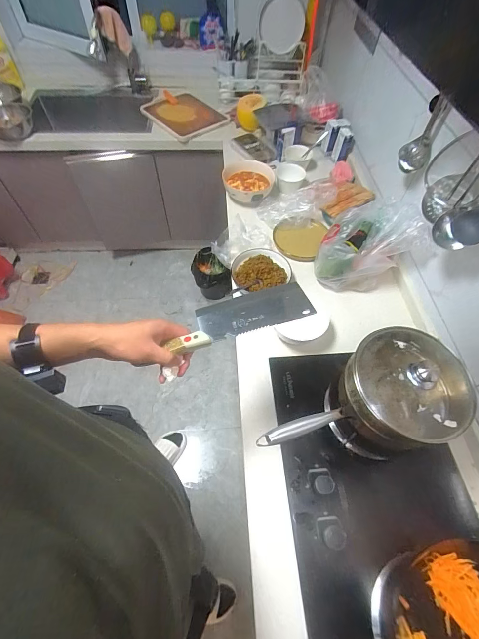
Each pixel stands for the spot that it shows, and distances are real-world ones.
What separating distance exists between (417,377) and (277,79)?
1.678 m

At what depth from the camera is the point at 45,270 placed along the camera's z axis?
232.3 cm

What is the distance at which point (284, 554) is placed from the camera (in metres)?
0.645

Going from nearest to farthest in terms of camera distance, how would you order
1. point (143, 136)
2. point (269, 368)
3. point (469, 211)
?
point (469, 211), point (269, 368), point (143, 136)

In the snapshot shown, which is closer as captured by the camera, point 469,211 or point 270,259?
point 469,211

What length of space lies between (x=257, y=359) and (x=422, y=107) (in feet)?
4.151

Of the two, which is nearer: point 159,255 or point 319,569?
point 319,569

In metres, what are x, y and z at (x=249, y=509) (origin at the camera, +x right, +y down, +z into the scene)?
(0.021, 0.422, 0.695)

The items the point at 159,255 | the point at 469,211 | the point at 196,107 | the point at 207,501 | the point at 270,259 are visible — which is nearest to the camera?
the point at 469,211

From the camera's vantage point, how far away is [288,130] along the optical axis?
54.85 inches

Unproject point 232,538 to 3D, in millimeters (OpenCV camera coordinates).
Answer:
(-29, 946, 1355)

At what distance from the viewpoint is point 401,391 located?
687 millimetres

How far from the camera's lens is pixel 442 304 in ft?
2.964

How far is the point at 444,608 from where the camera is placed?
54.7cm

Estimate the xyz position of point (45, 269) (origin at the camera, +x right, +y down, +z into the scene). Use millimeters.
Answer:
(-1448, -374, 2337)

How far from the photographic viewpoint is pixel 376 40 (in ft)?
4.044

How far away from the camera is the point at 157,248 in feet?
7.980

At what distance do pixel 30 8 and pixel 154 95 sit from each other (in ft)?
2.749

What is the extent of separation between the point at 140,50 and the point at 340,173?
146.5 cm

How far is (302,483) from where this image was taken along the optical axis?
71.2 cm

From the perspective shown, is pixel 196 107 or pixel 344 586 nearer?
pixel 344 586

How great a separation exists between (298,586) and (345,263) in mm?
827

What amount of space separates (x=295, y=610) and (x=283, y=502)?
17.7 centimetres
